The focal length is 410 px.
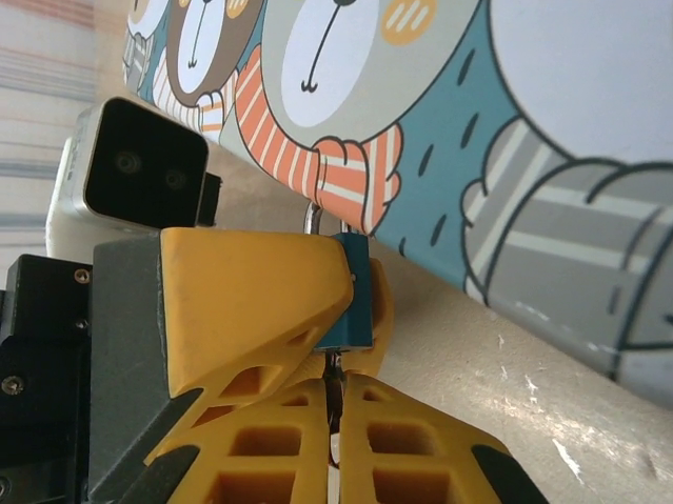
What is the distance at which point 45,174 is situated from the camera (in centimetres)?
57.2

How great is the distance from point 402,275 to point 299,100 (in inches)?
3.71

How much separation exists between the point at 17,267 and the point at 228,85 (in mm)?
79

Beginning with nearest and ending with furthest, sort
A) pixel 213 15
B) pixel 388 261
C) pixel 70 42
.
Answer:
pixel 213 15
pixel 388 261
pixel 70 42

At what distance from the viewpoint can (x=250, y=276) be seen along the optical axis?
81mm

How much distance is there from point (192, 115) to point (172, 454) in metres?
0.081

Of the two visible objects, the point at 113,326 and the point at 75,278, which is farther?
the point at 75,278

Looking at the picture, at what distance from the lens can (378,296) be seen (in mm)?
95

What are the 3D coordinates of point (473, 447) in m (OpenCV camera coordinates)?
(0.021, 0.031, 0.064)

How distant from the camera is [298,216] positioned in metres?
0.202

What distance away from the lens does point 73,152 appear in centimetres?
14.2

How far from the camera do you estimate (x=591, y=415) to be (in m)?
0.106

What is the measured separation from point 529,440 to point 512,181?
0.105 meters

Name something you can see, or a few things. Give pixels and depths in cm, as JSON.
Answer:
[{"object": "key", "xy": [334, 411], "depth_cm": 8.0}]

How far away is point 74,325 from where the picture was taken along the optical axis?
0.373 feet

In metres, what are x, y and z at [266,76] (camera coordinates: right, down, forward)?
(-0.013, -0.034, 0.078)

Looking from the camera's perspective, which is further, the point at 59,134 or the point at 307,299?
the point at 59,134

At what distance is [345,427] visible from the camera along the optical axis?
2.76 inches
